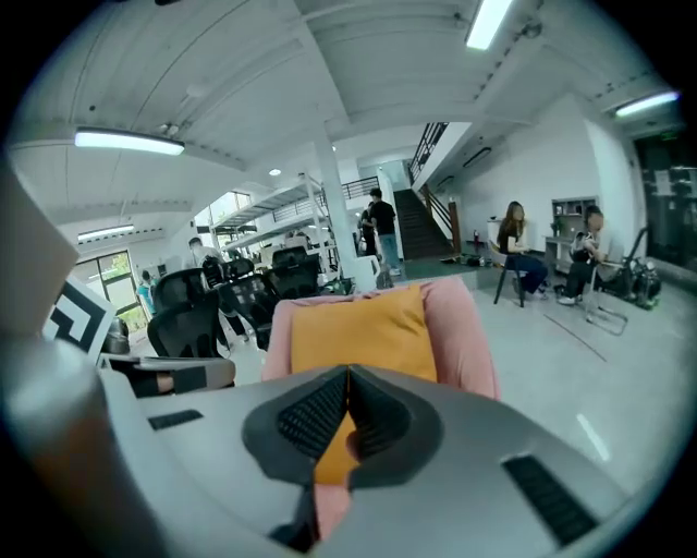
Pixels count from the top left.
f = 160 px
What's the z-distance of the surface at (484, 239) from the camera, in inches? 154.9 in or so.
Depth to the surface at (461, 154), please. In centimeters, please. Roughly 295.0 cm from the viewpoint.
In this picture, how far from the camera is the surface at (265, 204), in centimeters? Roughly 203.1 cm.
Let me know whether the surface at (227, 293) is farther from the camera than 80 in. No
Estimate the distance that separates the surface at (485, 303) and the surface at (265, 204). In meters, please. Roughly 3.256 m in a straight line.
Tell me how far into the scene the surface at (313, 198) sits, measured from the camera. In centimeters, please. Somewhere near 174.3 cm.
